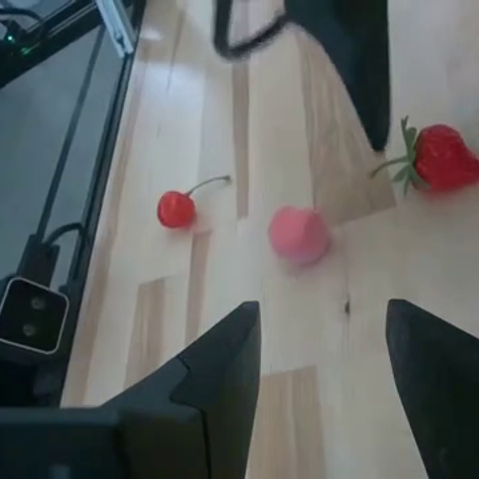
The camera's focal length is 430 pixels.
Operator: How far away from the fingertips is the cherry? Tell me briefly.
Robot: It's 196 millimetres.
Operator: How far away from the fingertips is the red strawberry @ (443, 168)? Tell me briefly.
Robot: It's 125 millimetres.
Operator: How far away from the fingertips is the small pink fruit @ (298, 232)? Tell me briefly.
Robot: It's 111 millimetres.
